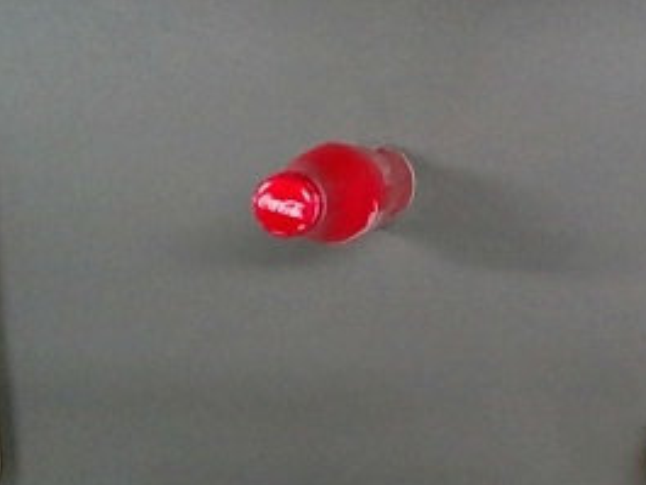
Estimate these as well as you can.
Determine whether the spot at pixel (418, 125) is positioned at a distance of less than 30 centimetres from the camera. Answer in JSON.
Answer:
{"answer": false}
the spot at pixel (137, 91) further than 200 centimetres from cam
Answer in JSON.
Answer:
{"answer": false}
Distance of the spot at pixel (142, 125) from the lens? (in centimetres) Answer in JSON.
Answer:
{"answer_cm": 63.3}
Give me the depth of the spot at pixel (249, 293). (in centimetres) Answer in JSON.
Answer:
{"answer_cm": 62.9}
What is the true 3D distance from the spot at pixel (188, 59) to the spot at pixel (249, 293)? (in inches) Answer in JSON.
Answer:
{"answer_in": 6.0}
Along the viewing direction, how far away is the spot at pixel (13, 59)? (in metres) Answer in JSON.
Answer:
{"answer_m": 0.649}
